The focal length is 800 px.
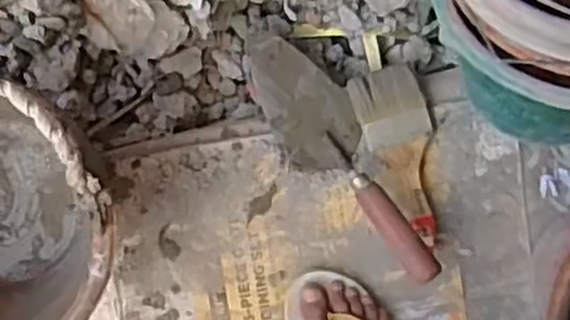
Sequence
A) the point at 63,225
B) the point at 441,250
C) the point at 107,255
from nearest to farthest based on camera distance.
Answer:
the point at 107,255
the point at 63,225
the point at 441,250

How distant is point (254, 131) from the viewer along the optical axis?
0.848 m

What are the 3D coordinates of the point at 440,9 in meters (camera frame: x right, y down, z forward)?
(0.139, -0.136, 0.722)

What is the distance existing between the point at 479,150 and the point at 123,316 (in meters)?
0.425

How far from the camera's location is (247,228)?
86.2 centimetres

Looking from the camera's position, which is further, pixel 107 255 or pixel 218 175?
pixel 218 175

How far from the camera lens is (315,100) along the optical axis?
84.3cm

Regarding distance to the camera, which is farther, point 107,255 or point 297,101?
point 297,101

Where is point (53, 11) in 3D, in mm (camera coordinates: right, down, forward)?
(-215, -138, 726)

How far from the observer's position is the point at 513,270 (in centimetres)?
91.5

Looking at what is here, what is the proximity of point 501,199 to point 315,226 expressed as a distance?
21.1cm

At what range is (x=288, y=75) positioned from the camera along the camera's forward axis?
32.79 inches

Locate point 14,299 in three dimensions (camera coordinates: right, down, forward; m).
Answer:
(-0.261, 0.135, 0.764)

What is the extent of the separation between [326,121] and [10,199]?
0.337 metres

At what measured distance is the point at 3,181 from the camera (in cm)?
80.0

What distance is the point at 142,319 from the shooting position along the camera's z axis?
0.858 meters

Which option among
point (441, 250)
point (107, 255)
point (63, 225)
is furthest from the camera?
point (441, 250)

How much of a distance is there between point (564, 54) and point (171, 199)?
413 millimetres

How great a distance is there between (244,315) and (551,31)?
439mm

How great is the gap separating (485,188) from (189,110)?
336 millimetres

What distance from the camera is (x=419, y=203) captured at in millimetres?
871

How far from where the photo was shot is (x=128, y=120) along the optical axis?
841 mm
